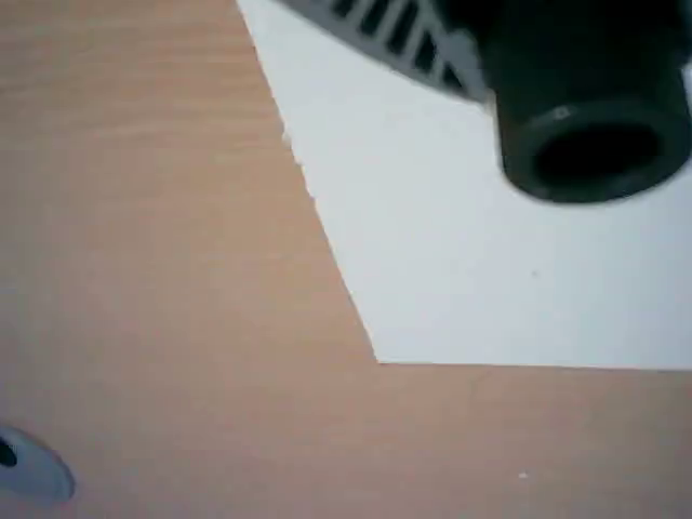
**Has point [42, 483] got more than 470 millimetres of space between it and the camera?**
no

